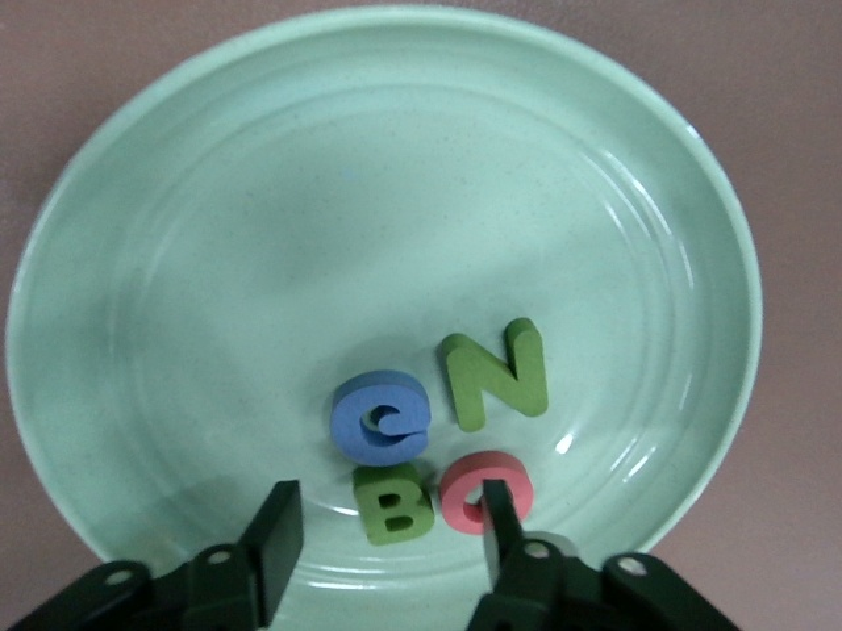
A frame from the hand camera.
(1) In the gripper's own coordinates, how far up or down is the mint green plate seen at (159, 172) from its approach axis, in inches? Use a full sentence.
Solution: In the gripper's frame, the mint green plate seen at (159, 172) sits relative to its pointing line, up or down, at 3.9 inches up.
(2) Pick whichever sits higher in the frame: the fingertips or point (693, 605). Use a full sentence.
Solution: In the frame, the fingertips appear higher than point (693, 605).
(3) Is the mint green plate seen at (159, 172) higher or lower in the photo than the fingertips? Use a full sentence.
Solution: In the photo, the mint green plate seen at (159, 172) appears higher than the fingertips.
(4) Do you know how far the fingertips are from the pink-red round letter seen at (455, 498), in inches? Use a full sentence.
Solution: Measured from the fingertips, the pink-red round letter seen at (455, 498) is 1.0 inches away.
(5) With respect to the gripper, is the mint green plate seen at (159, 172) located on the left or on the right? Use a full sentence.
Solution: In this image, the mint green plate seen at (159, 172) sits on the gripper's left.
